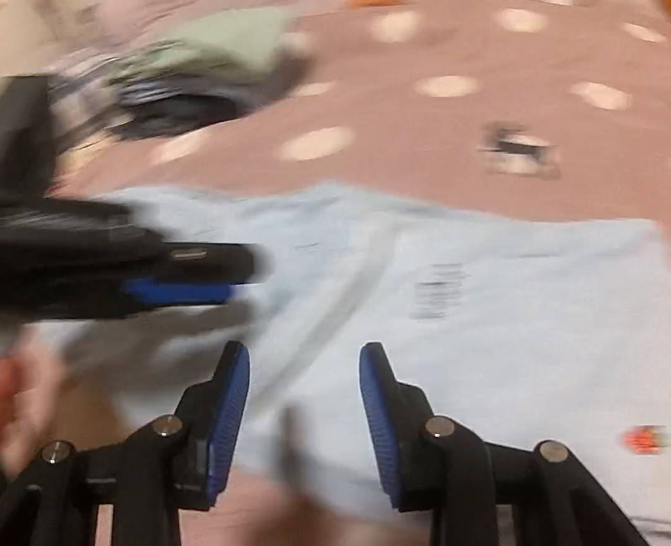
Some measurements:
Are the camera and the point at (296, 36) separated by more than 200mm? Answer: Yes.
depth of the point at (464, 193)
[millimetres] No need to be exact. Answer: Around 271mm.
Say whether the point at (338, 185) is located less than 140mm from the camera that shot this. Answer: No.
